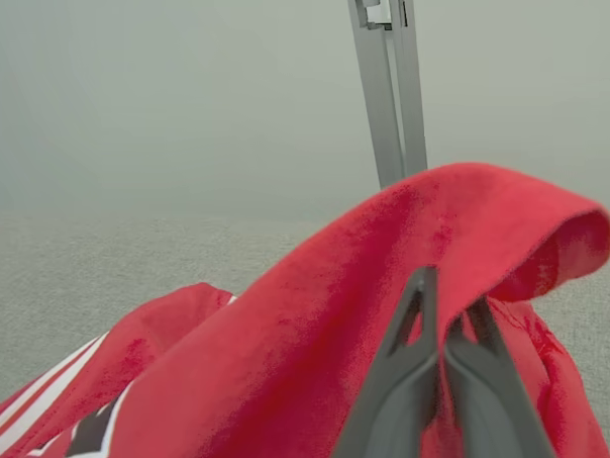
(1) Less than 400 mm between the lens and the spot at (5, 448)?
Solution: Yes
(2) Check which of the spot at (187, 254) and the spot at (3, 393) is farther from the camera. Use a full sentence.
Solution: Of the spot at (187, 254) and the spot at (3, 393), the one sitting further away is the spot at (187, 254).
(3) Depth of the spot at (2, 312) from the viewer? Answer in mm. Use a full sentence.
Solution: The depth at the spot at (2, 312) is 416 mm.
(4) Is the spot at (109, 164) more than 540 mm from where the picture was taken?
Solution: Yes
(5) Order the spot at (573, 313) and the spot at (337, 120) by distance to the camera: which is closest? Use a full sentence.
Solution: Between the spot at (337, 120) and the spot at (573, 313), the nearer to the camera turns out to be the spot at (573, 313).
